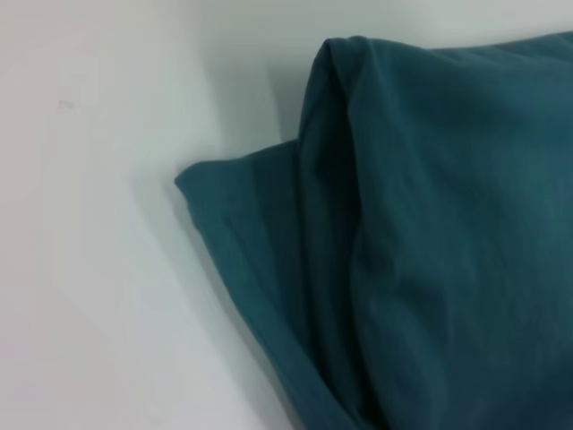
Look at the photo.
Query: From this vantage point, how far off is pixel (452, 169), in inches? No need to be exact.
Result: Its depth is about 9 in.
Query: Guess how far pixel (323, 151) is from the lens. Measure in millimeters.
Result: Depth: 206 mm.
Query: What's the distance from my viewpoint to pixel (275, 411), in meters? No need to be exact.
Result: The depth is 0.19 m.
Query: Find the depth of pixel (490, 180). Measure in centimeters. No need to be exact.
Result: Pixel (490, 180) sits about 23 cm away.
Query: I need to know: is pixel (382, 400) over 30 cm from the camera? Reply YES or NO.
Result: NO
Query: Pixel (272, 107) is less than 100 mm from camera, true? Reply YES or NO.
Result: NO
